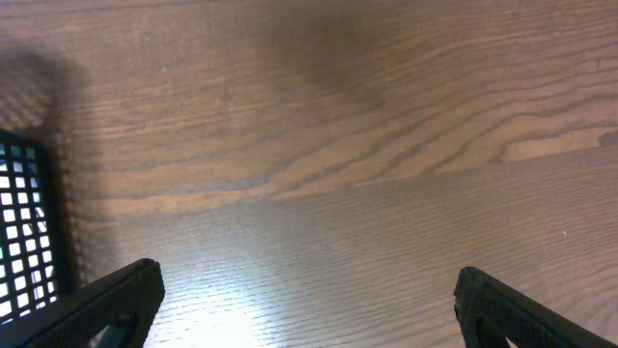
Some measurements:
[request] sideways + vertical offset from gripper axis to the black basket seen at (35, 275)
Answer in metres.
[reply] Aligning the claw with the black basket seen at (35, 275) in the tool frame takes 0.209 metres left and 0.100 metres down.
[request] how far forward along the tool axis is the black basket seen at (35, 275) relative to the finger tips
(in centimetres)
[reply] The fingertips would draw level with the black basket seen at (35, 275) after a forward move of 11.2 centimetres.
